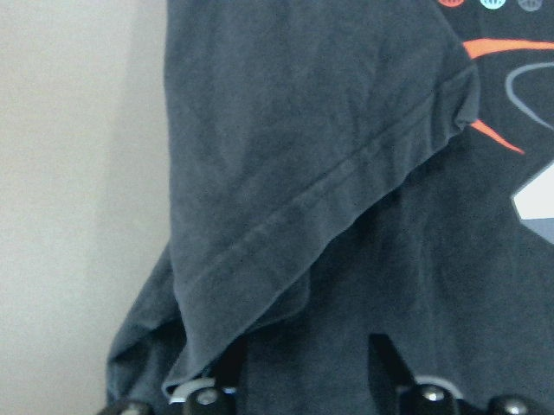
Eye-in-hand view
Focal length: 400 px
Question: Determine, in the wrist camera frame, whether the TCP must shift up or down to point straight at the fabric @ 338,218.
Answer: Needs to go up.

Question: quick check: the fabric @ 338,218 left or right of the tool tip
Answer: The answer is right.

